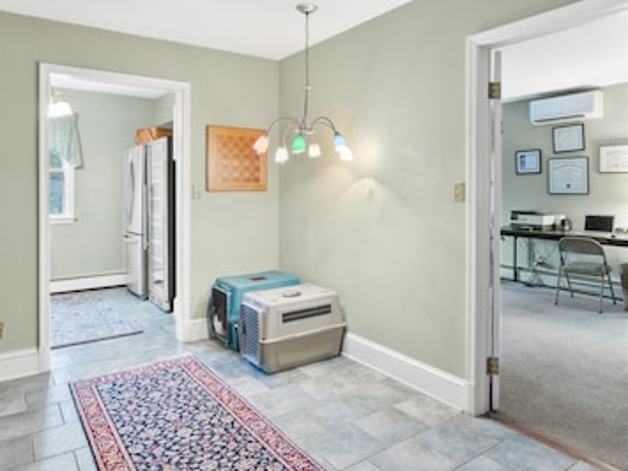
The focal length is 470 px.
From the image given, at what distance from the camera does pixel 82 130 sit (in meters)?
6.21

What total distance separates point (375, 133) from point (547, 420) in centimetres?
214

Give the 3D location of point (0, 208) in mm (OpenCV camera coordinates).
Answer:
(-2155, -205, 3385)

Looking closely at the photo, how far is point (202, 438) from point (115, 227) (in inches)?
181

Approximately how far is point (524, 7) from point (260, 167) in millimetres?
2687

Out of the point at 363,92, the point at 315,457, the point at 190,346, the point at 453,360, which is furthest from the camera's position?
the point at 190,346

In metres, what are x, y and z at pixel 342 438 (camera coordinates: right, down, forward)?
(0.16, 1.07, 2.56)

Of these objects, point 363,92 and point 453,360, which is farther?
point 363,92

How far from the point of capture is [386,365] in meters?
3.35

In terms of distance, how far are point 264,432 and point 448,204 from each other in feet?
5.51

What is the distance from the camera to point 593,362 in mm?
3606

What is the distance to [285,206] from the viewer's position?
14.6 feet

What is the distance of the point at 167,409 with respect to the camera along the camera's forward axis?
292cm

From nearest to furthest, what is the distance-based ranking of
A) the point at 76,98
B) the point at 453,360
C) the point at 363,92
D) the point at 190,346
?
the point at 453,360
the point at 363,92
the point at 190,346
the point at 76,98

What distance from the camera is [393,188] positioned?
324 cm

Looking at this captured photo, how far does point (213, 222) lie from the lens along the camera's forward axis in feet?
13.8

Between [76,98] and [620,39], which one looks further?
[76,98]

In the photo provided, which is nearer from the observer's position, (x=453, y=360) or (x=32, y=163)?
(x=453, y=360)

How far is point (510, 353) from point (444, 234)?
5.27ft

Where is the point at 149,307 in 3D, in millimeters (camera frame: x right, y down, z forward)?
(-1795, 771, 5365)

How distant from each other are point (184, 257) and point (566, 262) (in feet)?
15.4

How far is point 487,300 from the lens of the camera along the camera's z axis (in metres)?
2.74

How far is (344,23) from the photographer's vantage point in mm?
3423
